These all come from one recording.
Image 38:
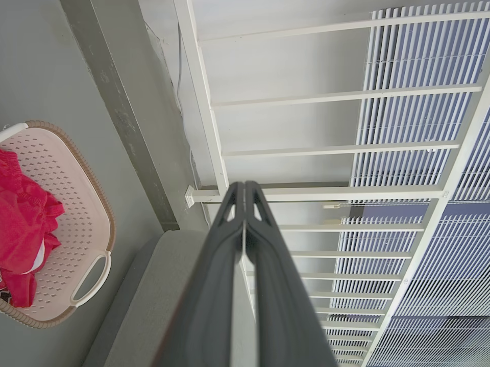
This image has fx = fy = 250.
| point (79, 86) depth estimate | 57 cm |
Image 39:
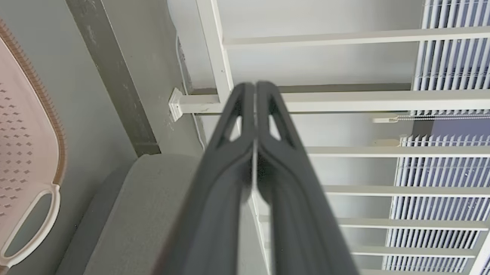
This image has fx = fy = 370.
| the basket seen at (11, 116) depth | 48 cm |
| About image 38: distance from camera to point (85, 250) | 47 cm |
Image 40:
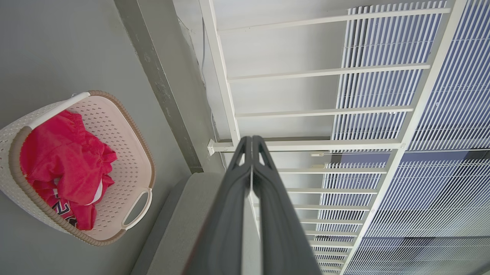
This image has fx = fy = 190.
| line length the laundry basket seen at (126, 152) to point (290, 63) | 85 cm |
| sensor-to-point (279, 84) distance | 104 cm |
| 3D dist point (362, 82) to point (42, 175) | 102 cm |
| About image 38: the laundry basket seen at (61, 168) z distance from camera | 42 cm |
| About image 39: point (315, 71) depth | 118 cm |
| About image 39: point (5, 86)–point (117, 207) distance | 33 cm |
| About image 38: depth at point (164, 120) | 86 cm |
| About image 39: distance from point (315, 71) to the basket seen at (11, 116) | 90 cm |
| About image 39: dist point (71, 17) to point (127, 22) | 12 cm |
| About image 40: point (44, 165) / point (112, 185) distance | 22 cm |
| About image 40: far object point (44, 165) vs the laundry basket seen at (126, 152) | The laundry basket seen at (126, 152) |
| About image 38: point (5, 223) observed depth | 32 cm |
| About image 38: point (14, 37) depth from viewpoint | 41 cm |
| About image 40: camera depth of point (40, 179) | 29 cm |
